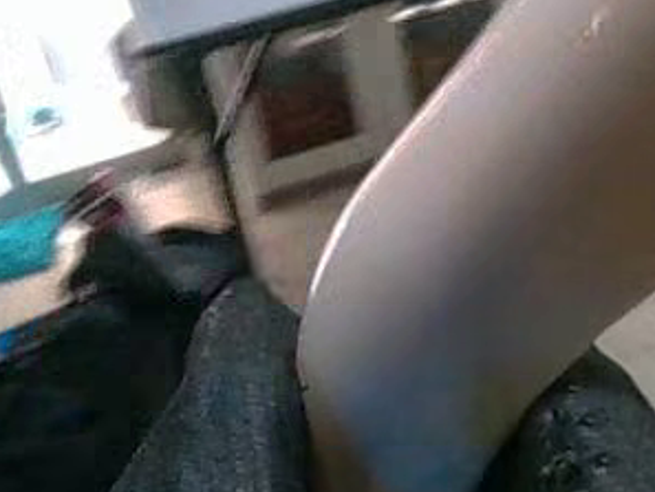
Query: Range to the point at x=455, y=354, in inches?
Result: ~2.8 inches
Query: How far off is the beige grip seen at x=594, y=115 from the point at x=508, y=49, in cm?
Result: ~0.8 centimeters
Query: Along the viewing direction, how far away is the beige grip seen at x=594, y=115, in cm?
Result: ~6.2 centimeters
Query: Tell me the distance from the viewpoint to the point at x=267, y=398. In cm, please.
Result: ~7.2 centimeters
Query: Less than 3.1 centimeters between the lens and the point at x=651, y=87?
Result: No
